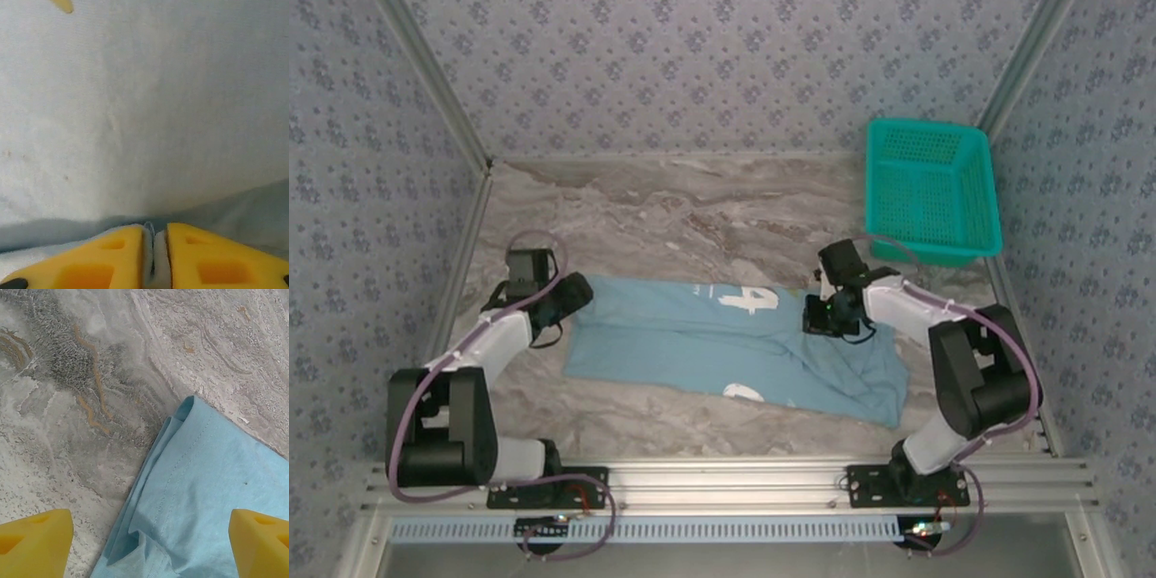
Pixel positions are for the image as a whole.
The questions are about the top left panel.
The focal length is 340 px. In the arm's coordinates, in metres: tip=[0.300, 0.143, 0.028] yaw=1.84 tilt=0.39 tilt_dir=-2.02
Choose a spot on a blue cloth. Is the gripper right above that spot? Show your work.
Blue cloth: at (159, 122)
Where the gripper would land: (162, 226)
Gap right in the image ≈ 0.001 m
Gap up in the image ≈ 0.033 m
Image right, in the arm's axes = (cos(yaw), sin(yaw)) = (cos(1.84), sin(1.84)) = (-0.266, 0.964)
Image up, in the arm's axes = (-sin(yaw), cos(yaw)) = (-0.964, -0.266)
Move = gap right × image right + gap up × image up = 0.001 × (-0.266, 0.964) + 0.033 × (-0.964, -0.266) = (-0.032, -0.008) m
New position = tip + move = (0.300, 0.143) + (-0.032, -0.008) = (0.268, 0.135) m
Length of the move = √((-0.032)² + (-0.008)²) = 0.033 m
Lined up (within 0.02 m)? 0.033 ≥ 0.02, so no
